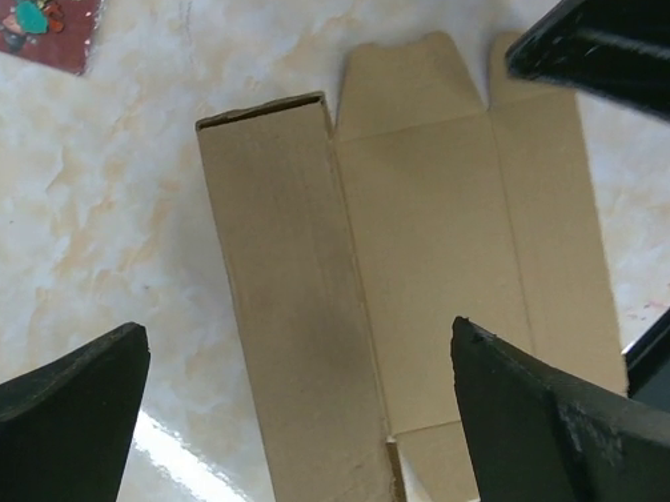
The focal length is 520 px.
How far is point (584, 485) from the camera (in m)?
0.078
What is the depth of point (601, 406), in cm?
8.5
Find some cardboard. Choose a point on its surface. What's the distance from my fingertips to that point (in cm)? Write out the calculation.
Where the fingertips would meet: at (296, 335), depth ≈ 14.9 cm
Cardboard: at (269, 168), depth ≈ 19.9 cm
Ahead = object depth − fingertip depth = 19.9 − 14.9 = 5.0 cm
Right of the fingertips ≈ -1.0 cm
Down from the fingertips ≈ -5.7 cm
Straight-line distance = √(ahead² + right² + down²) = √(5.0² + (-1.0)² + (-5.7)²) = 7.6 cm
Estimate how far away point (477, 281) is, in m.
0.297
